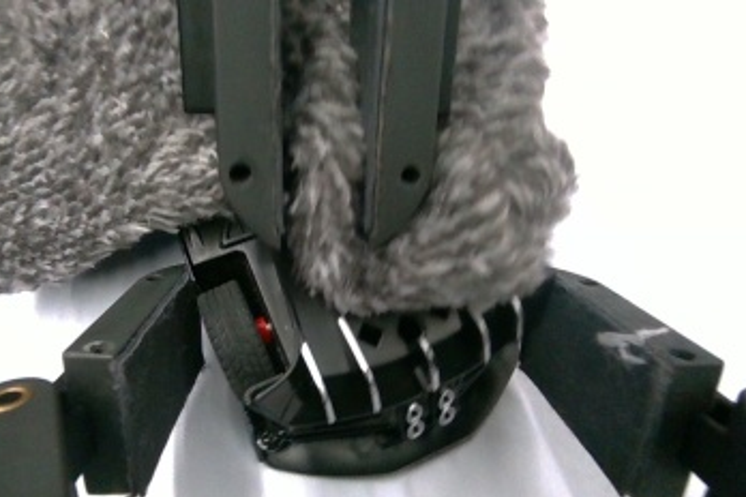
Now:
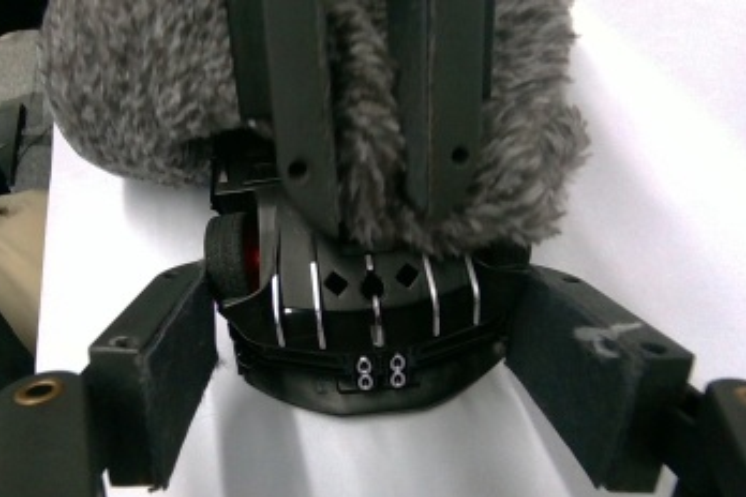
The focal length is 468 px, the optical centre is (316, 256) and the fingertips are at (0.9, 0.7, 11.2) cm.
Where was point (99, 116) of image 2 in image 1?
out of view
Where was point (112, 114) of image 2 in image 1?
[19, 110]
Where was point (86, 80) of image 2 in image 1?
out of view
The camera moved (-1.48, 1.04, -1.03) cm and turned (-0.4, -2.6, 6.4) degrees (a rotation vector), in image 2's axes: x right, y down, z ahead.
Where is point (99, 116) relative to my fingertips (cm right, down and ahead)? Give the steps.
Same point in image 1: out of view, so can't triangulate
Depth by eye ≈ 11.5 cm
Right of the camera = (x − centre x) × depth ÷ focal length = (99 − 316) × 11.5 ÷ 468 = -5.3 cm
Down from the camera = (y − centre y) × depth ÷ focal length = (116 − 256) × 11.5 ÷ 468 = -3.4 cm
Offset = (right, down, depth) − fingertips = (-5.3, -3.4, 11.5) − (0.9, 0.7, 11.2) = (-6.2, -4.1, 0.3) cm
Would closing now pinch that exact spot? no
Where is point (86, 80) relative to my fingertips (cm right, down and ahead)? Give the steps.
Same point in image 1: out of view, so can't triangulate
Depth by eye ≈ 11.0 cm
Right of the camera = (x − centre x) × depth ÷ focal length = (86 − 316) × 11.0 ÷ 468 = -5.4 cm
Down from the camera = (y − centre y) × depth ÷ focal length = (80 − 256) × 11.0 ÷ 468 = -4.1 cm
Offset = (right, down, depth) − fingertips = (-5.4, -4.1, 11.0) − (0.9, 0.7, 11.2) = (-6.3, -4.8, -0.2) cm
Would closing now pinch that exact spot? no
